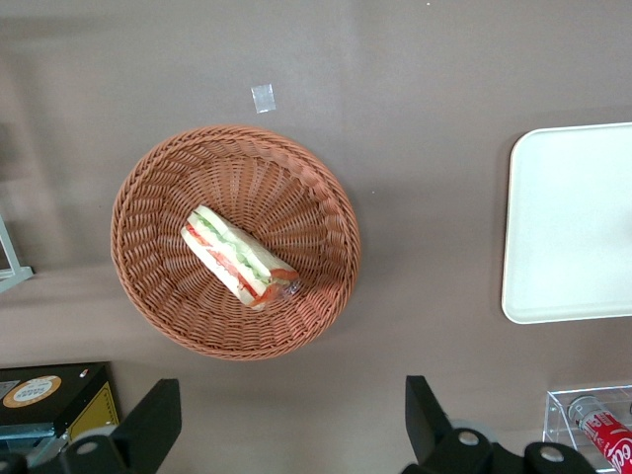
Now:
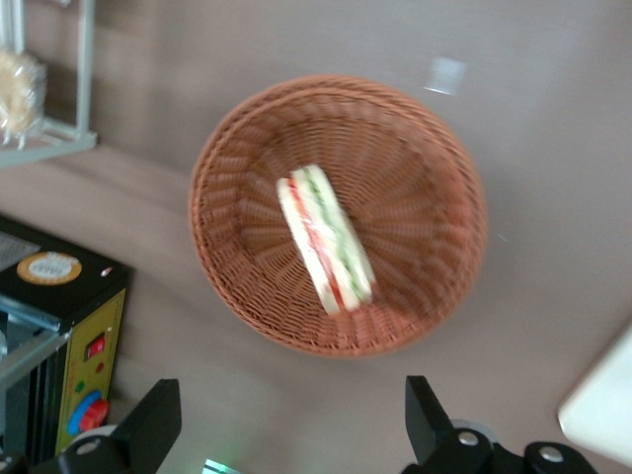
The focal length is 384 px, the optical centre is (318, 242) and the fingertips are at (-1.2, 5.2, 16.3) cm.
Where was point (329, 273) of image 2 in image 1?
[237, 276]
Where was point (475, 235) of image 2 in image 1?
[338, 198]
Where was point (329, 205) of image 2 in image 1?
[221, 229]
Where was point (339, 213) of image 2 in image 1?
[230, 231]
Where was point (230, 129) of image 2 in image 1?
[122, 209]
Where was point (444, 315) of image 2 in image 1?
[353, 270]
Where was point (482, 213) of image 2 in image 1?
[331, 180]
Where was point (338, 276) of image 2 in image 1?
[244, 275]
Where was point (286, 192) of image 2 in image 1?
[188, 235]
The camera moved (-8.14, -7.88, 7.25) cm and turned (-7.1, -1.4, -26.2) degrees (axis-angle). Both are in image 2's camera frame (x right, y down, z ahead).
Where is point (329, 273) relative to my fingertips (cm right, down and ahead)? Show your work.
Match in image 1: (237, 276)
Lens distortion: small
With the camera's turn undone = (237, 276) rotated by (7.1, 1.4, 26.2) degrees = (250, 193)
Shift in y = 193 - 273 = -80 px
Pixels from centre = 193 - 242 = -49 px
Depth = (focal length * move down - pixels from centre * move ahead) / shift = (384 * (-7.88) - (-49) * 7.25) / (-80) = (-3025.92 - (-355.25)) / (-80) = -2670.67 / (-80) = 33.4 cm
Right of the camera = (x - centre x) * depth / focal length = (329 - 318) * 33.4 / 384 = 1.0 cm
Down from the camera = (y - centre y) * depth / focal length = (273 - 242) * 33.4 / 384 = 2.7 cm
From the fingertips = (right, down, depth) - fingertips = (1.0, 2.7, 33.4) - (-1.2, 5.2, 16.3) = (2.2, -2.5, 17.1) cm
Between the fingers? no
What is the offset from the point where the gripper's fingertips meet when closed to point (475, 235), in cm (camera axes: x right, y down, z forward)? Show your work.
Match in image 1: (338, 198)
Lens distortion: small
With the camera's turn undone = (338, 198) rotated by (7.1, 1.4, 26.2) degrees = (376, 166)
Shift in x = 376 - 475 = -99 px
Pixels from centre = 376 - 318 = 58 px
Depth = (focal length * move right - pixels from centre * move ahead) / shift = (384 * (-8.14) - 58 * 7.25) / (-99) = (-3125.76 - 420.5) / (-99) = -3546.26 / (-99) = 35.8 cm
Right of the camera = (x - centre x) * depth / focal length = (475 - 318) * 35.8 / 384 = 14.6 cm
Down from the camera = (y - centre y) * depth / focal length = (235 - 242) * 35.8 / 384 = -0.7 cm
From the fingertips = (right, down, depth) - fingertips = (14.6, -0.7, 35.8) - (-1.2, 5.2, 16.3) = (15.8, -5.9, 19.5) cm
Between the fingers? no
